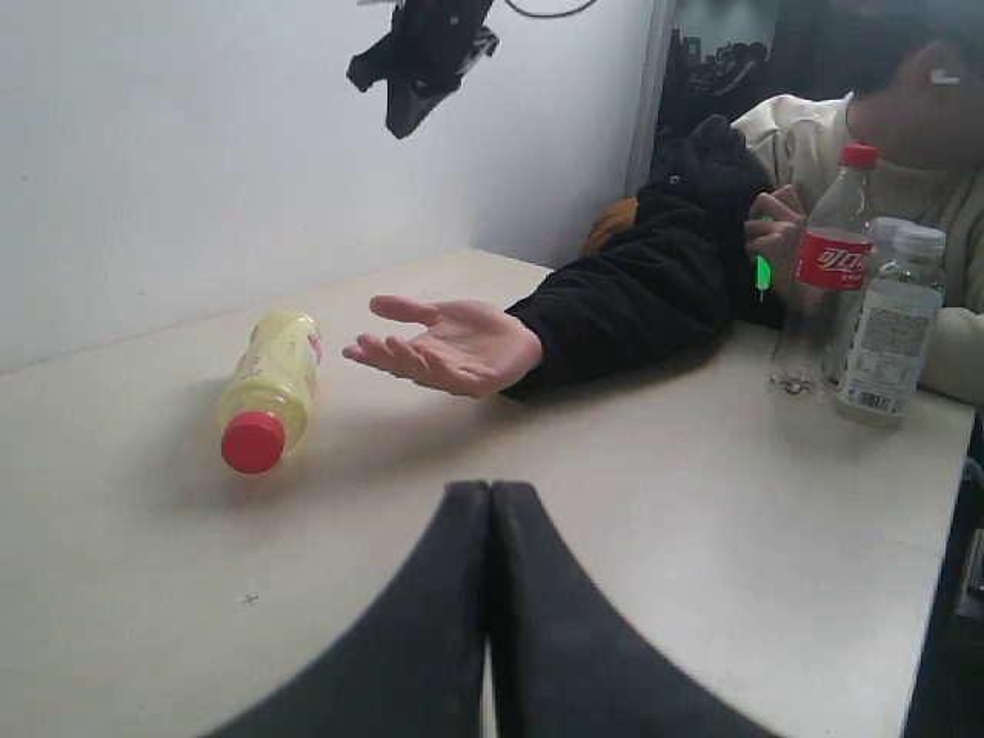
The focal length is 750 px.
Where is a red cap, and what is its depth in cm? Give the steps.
Location: (254, 438)
Edge pixels: (222, 442), (285, 442)
Size in the image = 285 - 222 = 63 px
True size: about 4.1 cm
Depth = focal length * true size / size in the image = 750 * 4.1 / 63 = 48.8 cm
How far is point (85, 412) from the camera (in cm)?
61.0
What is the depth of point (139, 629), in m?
0.401
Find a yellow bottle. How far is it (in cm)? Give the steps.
Location: (265, 406)
Edge pixels: (234, 374), (309, 409)
Size in the image = sqrt((309 - 234)^2 + (409 - 374)^2) = 83 px
True size: about 6.0 cm
Depth = focal length * true size / size in the image = 750 * 6.0 / 83 = 54.2 cm
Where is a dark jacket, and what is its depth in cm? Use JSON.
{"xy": [668, 285], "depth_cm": 77.8}
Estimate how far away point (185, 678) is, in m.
0.374
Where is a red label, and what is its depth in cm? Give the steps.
Location: (832, 265)
Edge pixels: (829, 288), (836, 241)
Size in the image = sqrt((836 - 829)^2 + (288 - 241)^2) = 48 px
True size: about 4.3 cm
Depth = focal length * true size / size in the image = 750 * 4.3 / 48 = 67.2 cm
